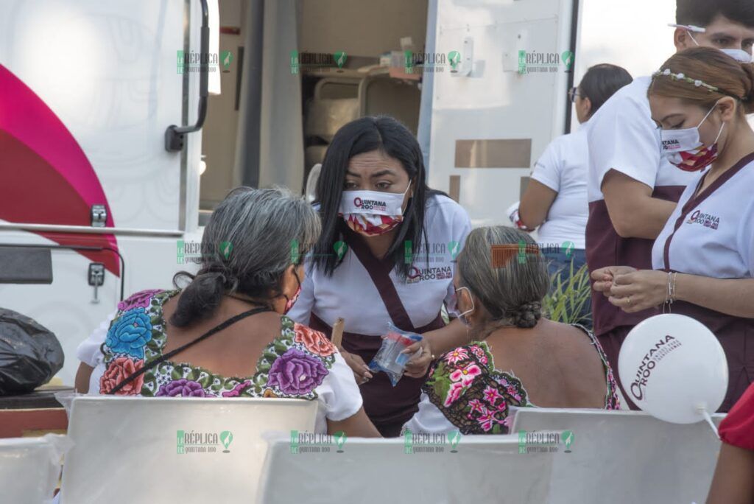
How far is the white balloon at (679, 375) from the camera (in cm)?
359.0
